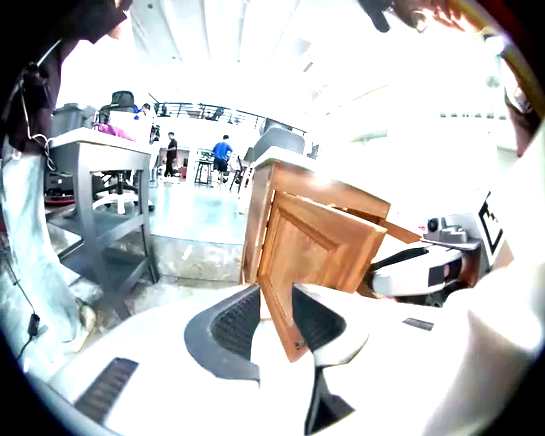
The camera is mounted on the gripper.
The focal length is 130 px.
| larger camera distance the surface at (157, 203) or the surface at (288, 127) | the surface at (288, 127) |
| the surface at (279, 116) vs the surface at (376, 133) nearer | the surface at (376, 133) |
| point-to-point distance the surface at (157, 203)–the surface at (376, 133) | 5.03 meters |
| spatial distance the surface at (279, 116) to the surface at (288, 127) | 5.67 meters |
